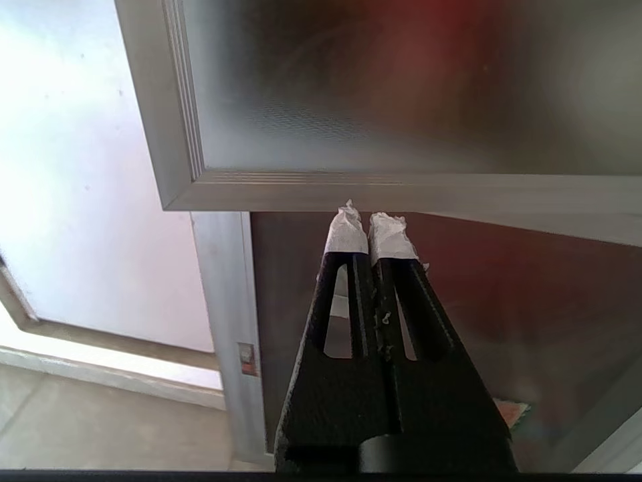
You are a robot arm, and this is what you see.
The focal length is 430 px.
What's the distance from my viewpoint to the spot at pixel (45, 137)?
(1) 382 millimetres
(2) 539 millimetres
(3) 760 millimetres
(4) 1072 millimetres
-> (3)
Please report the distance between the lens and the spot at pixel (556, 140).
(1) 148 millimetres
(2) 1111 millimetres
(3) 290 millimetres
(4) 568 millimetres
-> (3)
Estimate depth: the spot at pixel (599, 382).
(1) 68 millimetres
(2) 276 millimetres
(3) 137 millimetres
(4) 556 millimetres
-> (4)
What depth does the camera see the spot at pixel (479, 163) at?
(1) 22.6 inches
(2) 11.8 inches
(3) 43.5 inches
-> (2)
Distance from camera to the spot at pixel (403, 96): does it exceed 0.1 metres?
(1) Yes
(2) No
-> (1)
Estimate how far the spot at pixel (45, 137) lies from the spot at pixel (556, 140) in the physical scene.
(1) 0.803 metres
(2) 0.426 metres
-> (1)
